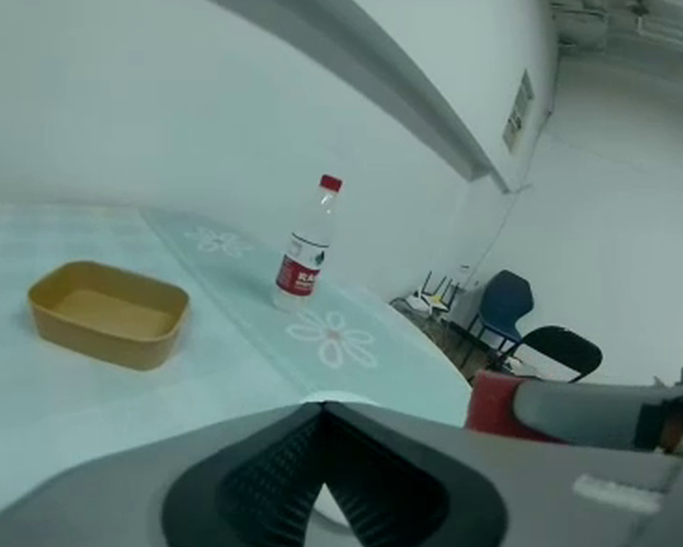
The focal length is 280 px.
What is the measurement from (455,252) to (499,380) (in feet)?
7.281

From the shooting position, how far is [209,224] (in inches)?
28.13

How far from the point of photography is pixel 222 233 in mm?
689

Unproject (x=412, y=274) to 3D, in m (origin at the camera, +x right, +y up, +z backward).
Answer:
(0.494, -0.007, -1.948)

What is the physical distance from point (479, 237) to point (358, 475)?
8.339 feet

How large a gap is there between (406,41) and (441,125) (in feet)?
2.117

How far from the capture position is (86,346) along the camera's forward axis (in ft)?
0.707

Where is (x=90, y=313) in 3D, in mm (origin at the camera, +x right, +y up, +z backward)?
(-311, -52, -269)

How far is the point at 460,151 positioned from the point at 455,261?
0.894 meters

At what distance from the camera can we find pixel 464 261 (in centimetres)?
232.9

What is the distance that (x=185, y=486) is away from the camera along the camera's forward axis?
0.051 metres

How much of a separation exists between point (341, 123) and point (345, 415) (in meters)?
1.156

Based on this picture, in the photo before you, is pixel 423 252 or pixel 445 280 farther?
pixel 445 280

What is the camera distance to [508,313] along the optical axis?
207.6 cm

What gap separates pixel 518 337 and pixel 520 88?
176.5cm

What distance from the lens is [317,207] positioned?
418 mm

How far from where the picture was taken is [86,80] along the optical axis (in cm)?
45.1

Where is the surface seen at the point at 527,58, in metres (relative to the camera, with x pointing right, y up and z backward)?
(1.340, 1.482, -1.511)

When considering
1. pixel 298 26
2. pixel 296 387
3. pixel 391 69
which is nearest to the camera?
pixel 296 387

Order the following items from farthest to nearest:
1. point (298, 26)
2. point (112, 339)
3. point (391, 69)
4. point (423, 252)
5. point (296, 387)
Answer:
1. point (423, 252)
2. point (391, 69)
3. point (298, 26)
4. point (296, 387)
5. point (112, 339)

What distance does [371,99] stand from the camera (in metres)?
1.095

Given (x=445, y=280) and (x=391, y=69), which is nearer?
(x=391, y=69)

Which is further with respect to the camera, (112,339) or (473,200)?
(473,200)
